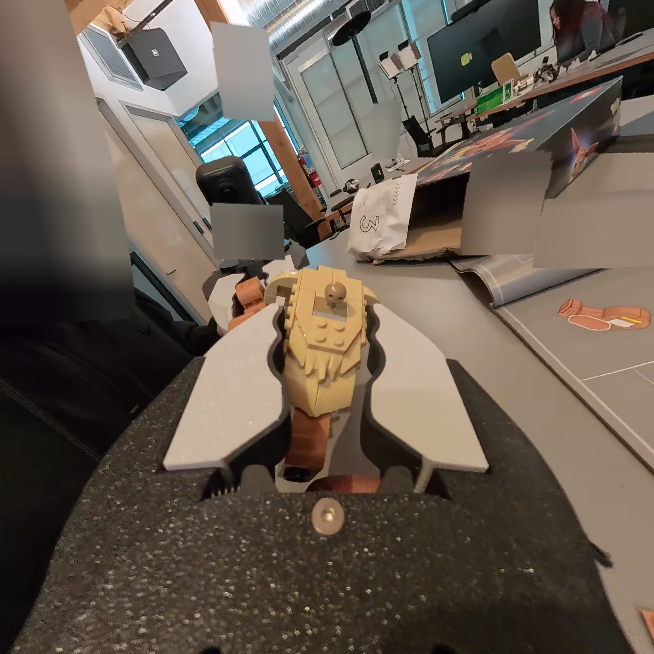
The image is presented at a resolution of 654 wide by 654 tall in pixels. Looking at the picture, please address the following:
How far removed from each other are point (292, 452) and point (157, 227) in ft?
10.643

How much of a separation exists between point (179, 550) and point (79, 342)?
0.283 m

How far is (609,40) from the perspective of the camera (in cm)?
211.1

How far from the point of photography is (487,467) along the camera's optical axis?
0.203 ft

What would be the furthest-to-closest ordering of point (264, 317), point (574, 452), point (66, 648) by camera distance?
point (574, 452) → point (264, 317) → point (66, 648)

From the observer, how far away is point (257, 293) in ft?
0.613

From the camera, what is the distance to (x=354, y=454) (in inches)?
7.82

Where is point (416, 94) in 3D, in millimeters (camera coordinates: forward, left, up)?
(4587, -1495, 3881)

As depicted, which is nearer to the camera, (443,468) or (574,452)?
(443,468)

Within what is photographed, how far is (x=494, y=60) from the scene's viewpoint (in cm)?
270.3

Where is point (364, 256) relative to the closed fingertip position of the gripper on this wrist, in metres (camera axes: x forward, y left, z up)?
(0.347, -0.068, 0.116)

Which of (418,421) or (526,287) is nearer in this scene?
(418,421)

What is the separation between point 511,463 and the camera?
63 millimetres

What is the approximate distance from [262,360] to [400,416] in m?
0.046

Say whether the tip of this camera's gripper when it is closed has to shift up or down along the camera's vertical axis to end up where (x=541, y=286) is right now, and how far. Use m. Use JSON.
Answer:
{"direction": "up", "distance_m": 0.023}

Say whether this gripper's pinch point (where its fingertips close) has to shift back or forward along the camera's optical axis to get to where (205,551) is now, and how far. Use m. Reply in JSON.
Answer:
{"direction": "back", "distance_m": 0.099}

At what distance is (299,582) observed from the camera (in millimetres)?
42

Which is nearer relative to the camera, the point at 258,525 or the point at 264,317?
the point at 258,525

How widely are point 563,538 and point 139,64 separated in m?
4.833

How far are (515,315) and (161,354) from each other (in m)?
0.353

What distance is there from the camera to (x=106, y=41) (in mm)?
2816

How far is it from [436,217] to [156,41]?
15.055 feet

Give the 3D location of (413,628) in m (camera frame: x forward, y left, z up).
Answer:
(0.038, -0.012, -0.042)

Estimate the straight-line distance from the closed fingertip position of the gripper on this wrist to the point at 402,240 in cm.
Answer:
34.9

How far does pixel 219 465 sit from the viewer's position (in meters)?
0.062

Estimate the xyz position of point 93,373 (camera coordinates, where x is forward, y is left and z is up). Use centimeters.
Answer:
(23.9, 20.3, -4.1)

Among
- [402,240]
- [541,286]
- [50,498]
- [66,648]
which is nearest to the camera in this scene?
[66,648]
